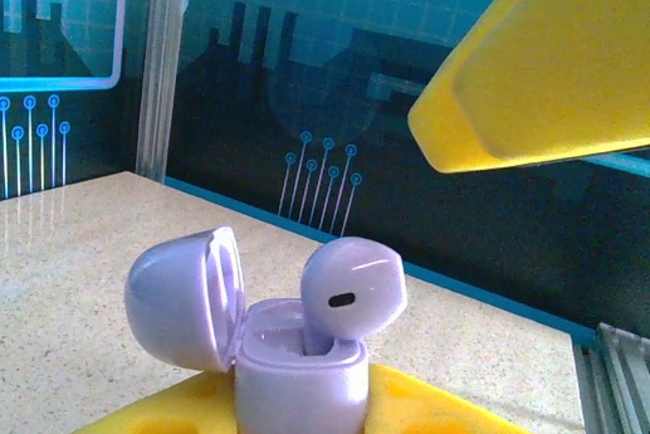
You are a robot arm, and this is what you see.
- depth at the earbud at pixel column 353, row 281: 0.07 m
